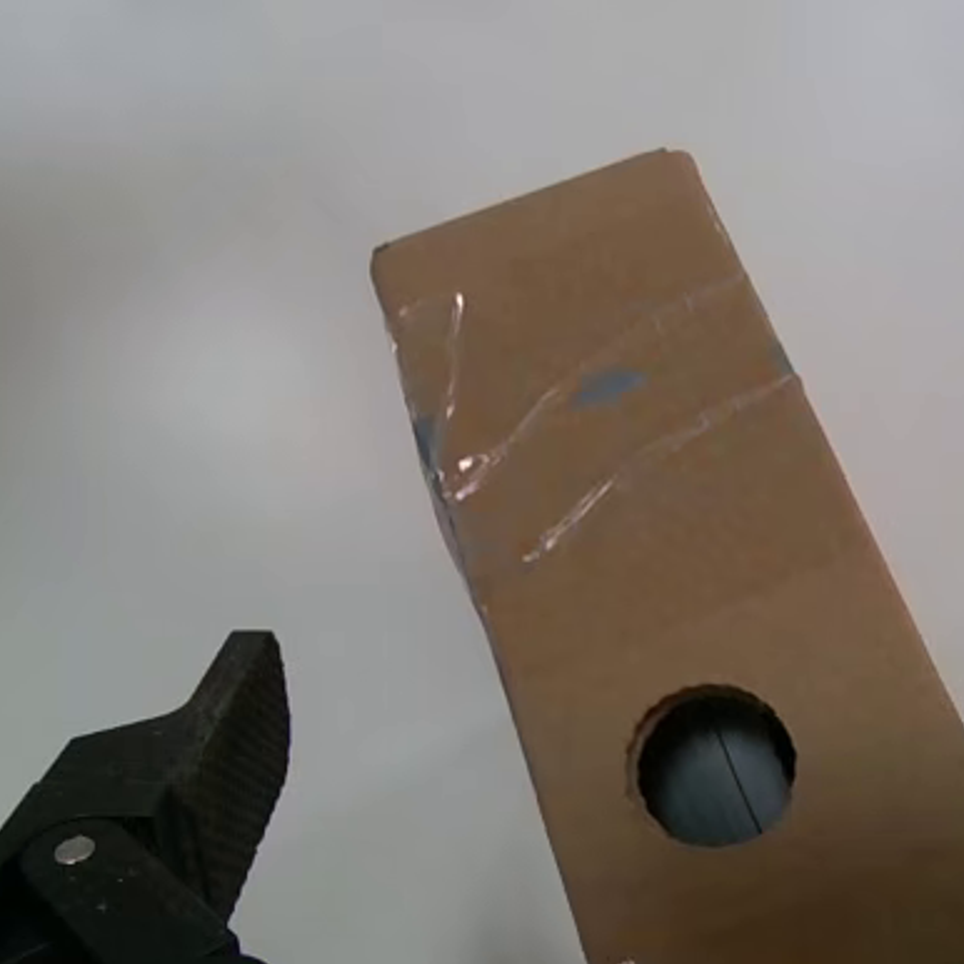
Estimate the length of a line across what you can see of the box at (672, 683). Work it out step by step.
Real size: about 5.2 cm
Endpoints: (519, 737), (901, 604)
Size in pixels = sqrt((901 - 519)^2 + (737 - 604)^2) = 404 px
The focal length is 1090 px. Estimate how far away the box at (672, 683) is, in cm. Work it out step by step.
Depth = focal length * real size / size in pixels = 1090 * 5.2 / 404 = 14.0 cm
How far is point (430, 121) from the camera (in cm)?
47.9
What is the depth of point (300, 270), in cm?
46.0
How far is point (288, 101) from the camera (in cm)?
49.1
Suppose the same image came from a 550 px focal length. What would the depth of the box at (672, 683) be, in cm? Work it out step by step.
Depth = focal length * real size / size in pixels = 550 * 5.2 / 404 = 7.1 cm
